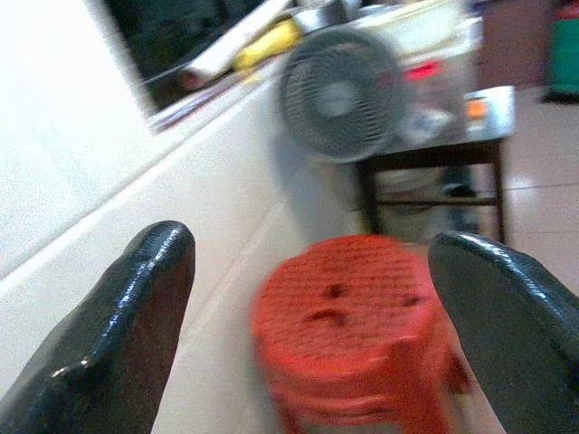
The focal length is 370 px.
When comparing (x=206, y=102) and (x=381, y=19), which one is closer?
(x=206, y=102)

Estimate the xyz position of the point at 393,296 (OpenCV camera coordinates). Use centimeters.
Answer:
(14.6, 11.6, 53.3)

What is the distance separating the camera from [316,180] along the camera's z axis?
94.3cm

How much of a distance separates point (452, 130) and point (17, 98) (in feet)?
2.844

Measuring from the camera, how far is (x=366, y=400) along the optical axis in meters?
0.478

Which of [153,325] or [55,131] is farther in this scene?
[55,131]

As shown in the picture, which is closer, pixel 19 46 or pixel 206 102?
pixel 19 46

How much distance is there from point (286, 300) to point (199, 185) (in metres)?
0.232

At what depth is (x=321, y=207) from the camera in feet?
3.159

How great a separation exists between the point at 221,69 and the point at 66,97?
318 mm

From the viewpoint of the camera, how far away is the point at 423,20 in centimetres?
81.1

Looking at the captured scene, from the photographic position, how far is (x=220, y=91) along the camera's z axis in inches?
26.11

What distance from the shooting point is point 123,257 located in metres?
0.078

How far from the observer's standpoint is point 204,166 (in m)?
0.607

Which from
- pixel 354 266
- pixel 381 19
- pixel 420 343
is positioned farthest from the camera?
pixel 381 19

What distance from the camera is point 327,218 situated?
99.3 cm

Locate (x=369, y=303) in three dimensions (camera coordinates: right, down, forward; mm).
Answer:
(112, 127, 536)

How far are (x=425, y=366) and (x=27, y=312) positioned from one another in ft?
1.552

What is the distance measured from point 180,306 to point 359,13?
3.840 feet

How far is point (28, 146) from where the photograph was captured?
38.1 cm

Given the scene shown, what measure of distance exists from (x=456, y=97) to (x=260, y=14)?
0.492 meters

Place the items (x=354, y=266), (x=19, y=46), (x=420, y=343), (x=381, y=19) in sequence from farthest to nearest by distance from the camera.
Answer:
(x=381, y=19) > (x=354, y=266) > (x=420, y=343) > (x=19, y=46)

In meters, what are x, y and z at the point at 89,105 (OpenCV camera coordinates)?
(-0.244, -0.133, 0.439)
